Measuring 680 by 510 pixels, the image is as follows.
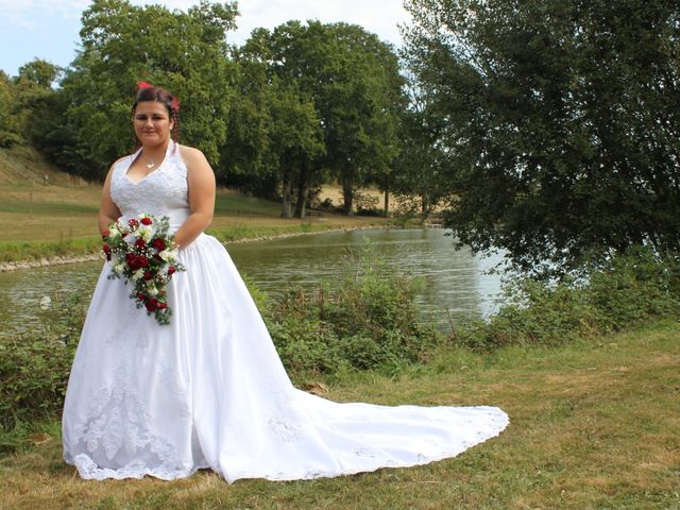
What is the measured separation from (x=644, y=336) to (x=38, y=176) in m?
57.0

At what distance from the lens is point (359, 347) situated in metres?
8.42

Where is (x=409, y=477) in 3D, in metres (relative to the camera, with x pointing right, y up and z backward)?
(0.40, -1.29, -4.30)

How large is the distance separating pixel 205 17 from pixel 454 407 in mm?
50158

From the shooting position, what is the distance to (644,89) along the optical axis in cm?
1317

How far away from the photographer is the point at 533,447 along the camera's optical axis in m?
4.75

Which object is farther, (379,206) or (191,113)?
(379,206)

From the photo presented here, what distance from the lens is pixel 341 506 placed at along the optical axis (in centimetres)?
388

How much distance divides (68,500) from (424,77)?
12.5m

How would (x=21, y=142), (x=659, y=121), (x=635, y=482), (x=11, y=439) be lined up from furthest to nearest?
(x=21, y=142) > (x=659, y=121) > (x=11, y=439) > (x=635, y=482)

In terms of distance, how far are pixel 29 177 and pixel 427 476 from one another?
194 ft

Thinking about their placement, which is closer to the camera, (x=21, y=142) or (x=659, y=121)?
(x=659, y=121)

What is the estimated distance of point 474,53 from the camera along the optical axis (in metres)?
14.9

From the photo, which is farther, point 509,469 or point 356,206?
point 356,206

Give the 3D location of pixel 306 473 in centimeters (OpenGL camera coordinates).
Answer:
(-20, -128, -436)

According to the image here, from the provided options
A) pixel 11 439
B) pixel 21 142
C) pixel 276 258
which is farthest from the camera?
pixel 21 142

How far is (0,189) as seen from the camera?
4997 centimetres

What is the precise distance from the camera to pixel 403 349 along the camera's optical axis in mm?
8773

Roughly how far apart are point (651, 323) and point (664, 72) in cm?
550

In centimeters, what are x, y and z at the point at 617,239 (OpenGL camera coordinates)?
(522, 29, -1393)

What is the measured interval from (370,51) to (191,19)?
25.3 meters

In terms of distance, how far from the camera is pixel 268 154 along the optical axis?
5397cm

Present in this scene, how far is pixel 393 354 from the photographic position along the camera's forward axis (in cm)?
851
